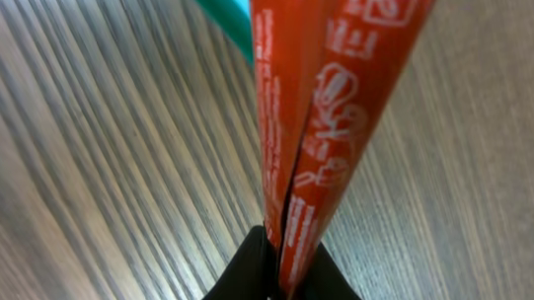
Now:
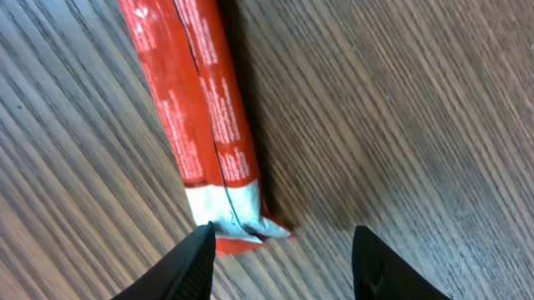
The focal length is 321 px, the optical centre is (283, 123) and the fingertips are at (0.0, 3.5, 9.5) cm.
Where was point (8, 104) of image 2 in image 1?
[125, 131]
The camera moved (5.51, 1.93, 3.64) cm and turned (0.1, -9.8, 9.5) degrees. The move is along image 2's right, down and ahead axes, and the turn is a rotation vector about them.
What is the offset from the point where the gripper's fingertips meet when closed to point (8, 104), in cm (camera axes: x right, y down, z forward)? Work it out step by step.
Same point in image 1: (125, 131)
Lens distortion: small
Corrected for the turn = (125, 131) rotated by (-0.1, 9.8, -9.5) degrees = (191, 151)
Parallax in x = 191 - 8 = 183 px
Pixels from centre = 191 - 283 = -92 px
Depth = (focal length * move right - pixels from centre * move ahead) / parallax = (321 * 5.51 - (-92) * 3.64) / 183 = (1768.71 - (-334.88)) / 183 = 2103.59 / 183 = 11.5 cm
Right of the camera = (x - centre x) * depth / focal length = (8 - 283) * 11.5 / 321 = -9.9 cm
Down from the camera = (y - centre y) * depth / focal length = (104 - 123) * 11.5 / 321 = -0.7 cm
From the fingertips = (right, down, depth) - fingertips = (-9.9, -0.7, 11.5) - (0.0, 3.5, 9.5) = (-9.9, -4.2, 2.0) cm
Between the fingers? no
